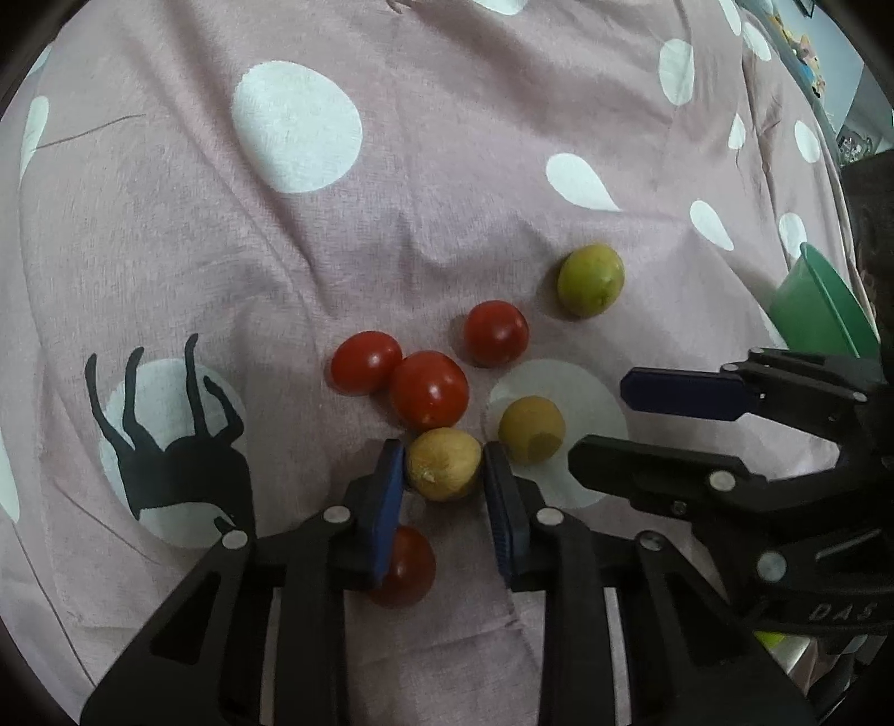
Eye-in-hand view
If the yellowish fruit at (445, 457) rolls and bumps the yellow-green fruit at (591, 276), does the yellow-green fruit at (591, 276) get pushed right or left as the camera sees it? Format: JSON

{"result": "right"}

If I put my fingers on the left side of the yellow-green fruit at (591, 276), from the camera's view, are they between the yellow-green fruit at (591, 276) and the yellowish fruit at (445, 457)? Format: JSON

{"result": "yes"}

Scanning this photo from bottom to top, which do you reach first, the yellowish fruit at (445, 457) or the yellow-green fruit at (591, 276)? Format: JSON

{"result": "the yellowish fruit"}

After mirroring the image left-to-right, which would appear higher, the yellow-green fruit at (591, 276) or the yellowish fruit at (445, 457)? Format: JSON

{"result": "the yellow-green fruit"}

